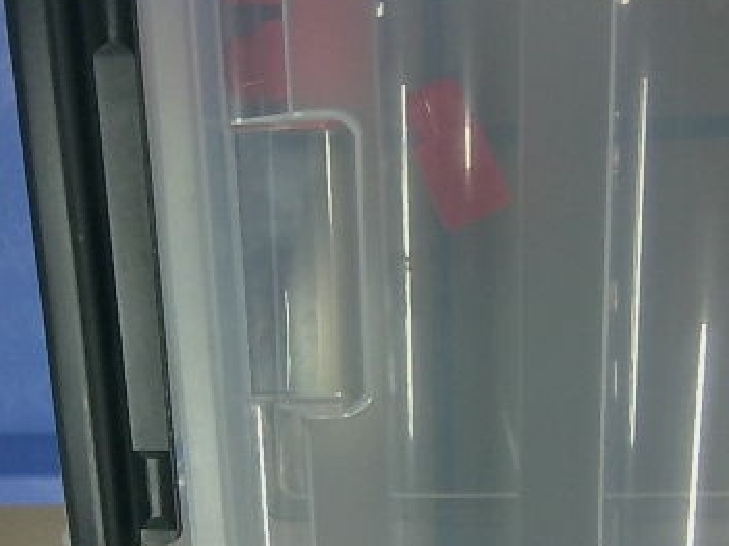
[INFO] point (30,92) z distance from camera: 25.2 centimeters
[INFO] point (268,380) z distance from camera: 45.5 centimeters
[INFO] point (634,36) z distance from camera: 41.9 centimeters
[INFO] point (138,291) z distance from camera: 27.2 centimeters
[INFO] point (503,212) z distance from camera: 43.7 centimeters
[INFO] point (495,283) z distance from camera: 44.4 centimeters
